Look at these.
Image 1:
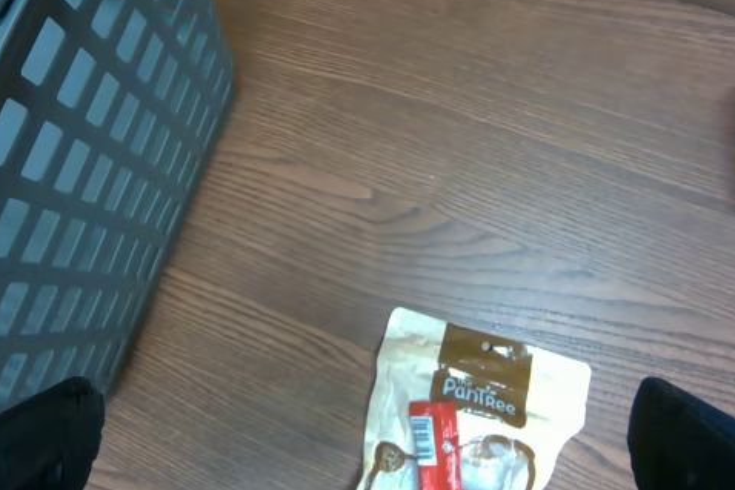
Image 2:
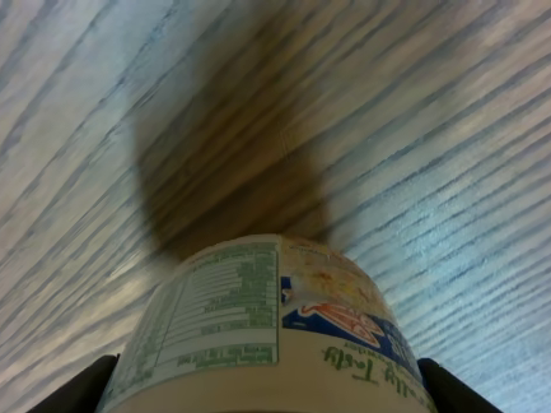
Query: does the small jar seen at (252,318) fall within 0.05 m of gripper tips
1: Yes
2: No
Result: 1: Yes
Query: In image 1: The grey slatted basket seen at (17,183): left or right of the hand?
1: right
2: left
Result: 2: left
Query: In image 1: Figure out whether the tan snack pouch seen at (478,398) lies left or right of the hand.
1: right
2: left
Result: 1: right
